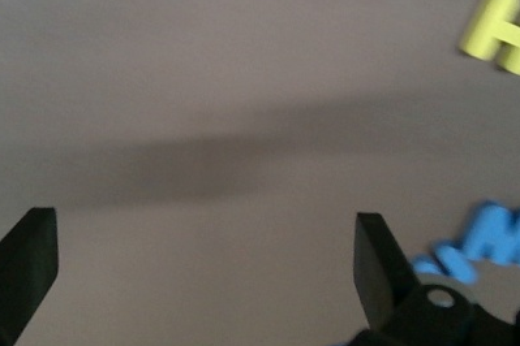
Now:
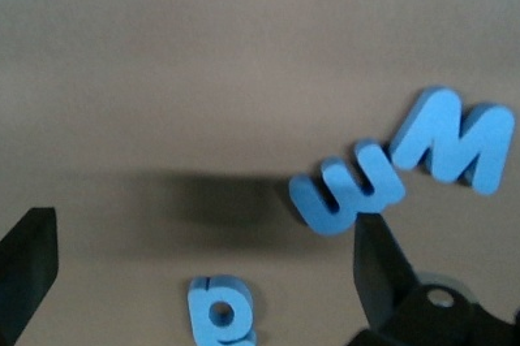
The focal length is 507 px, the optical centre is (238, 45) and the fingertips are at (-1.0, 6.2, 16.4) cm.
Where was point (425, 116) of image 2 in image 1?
[482, 222]
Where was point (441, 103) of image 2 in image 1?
[494, 215]
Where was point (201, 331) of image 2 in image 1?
out of view
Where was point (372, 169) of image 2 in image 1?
[449, 261]
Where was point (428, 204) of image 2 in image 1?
[494, 282]
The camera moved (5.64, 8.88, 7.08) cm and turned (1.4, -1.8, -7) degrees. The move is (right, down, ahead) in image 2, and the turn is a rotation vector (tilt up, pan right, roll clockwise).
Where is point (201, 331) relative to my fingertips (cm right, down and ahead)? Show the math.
Match in image 1: out of view, so can't triangulate
Estimated depth ≈ 19.0 cm
Right of the camera = (x - centre x) · depth / focal length = (201 - 238) · 19.0 / 507 = -1.4 cm
Down from the camera = (y - centre y) · depth / focal length = (331 - 45) · 19.0 / 507 = 10.7 cm
Offset = (right, down, depth) - fingertips = (-1.4, 10.7, 19.0) - (-1.0, 6.2, 16.4) = (-0.4, 4.5, 2.6) cm
Would closing now pinch that exact spot? no
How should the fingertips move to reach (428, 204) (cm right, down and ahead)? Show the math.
Match in image 1: (494, 282)
Lens distortion: small
Corrected for the turn = (494, 282) rotated by (-1.4, 1.8, 7) degrees = (485, 333)
Shift in y = 333 - 204 = 129 px
Pixels from centre = 333 - 45 = 288 px
Depth = (focal length · move down - pixels from centre · move ahead) / shift = (507 · 8.88 - 288 · 7.08) / 129 = (4502.16 - 2039.04) / 129 = 2463.12 / 129 = 19.1 cm
Right of the camera = (x - centre x) · depth / focal length = (428 - 238) · 19.1 / 507 = 7.2 cm
Down from the camera = (y - centre y) · depth / focal length = (204 - 45) · 19.1 / 507 = 6.0 cm
Offset = (right, down, depth) - fingertips = (7.2, 6.0, 19.1) - (-1.0, 6.2, 16.4) = (8.2, -0.2, 2.7) cm
Would closing now pinch that exact spot? no
